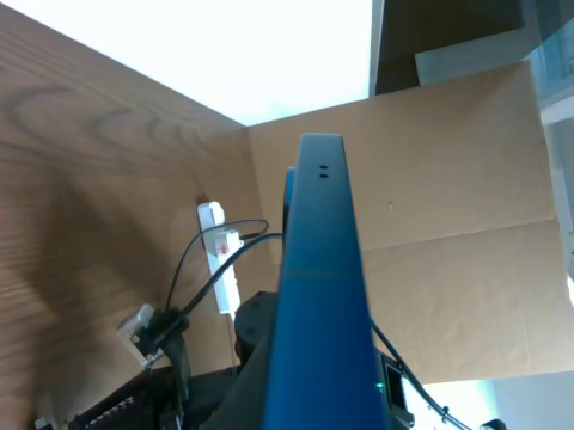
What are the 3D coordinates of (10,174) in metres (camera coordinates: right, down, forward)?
(-0.243, -0.035, 0.352)

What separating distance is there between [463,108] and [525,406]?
3.702 metres

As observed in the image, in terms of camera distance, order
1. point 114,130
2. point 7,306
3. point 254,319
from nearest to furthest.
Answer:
point 254,319
point 7,306
point 114,130

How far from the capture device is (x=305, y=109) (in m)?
1.044

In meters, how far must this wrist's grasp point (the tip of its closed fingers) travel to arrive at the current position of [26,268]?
0.346

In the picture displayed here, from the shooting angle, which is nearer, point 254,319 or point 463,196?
point 254,319

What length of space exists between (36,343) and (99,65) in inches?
13.72

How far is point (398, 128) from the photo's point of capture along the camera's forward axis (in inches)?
40.56

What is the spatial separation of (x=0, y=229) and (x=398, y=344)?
0.992 meters

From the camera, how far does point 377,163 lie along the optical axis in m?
1.052

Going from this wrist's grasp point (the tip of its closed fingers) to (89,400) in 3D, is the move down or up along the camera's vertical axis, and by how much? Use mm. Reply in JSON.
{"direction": "down", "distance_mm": 149}

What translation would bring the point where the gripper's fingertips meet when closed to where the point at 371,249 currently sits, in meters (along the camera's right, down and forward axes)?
(0.232, 0.061, 0.981)

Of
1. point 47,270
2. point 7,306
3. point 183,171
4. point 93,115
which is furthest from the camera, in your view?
point 183,171

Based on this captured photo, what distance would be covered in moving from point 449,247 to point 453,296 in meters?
0.137

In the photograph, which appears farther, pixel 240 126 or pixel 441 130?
pixel 240 126

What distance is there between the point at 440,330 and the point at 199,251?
728 millimetres

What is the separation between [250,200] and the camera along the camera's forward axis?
1.055 meters

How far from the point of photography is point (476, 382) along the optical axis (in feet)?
3.480

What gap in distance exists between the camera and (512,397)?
3.510 meters

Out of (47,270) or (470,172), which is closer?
(47,270)

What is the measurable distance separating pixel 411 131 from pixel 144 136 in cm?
70.7

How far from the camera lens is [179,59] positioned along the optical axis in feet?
1.928

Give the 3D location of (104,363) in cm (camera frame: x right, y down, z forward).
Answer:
(-19.4, 15.9, 42.1)

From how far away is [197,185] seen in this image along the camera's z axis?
0.742 meters

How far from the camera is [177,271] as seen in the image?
1.971 ft

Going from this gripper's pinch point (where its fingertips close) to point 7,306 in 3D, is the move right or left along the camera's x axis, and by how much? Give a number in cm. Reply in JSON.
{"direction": "left", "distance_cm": 23.2}

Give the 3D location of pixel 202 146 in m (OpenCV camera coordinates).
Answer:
(-0.171, -0.141, 0.804)
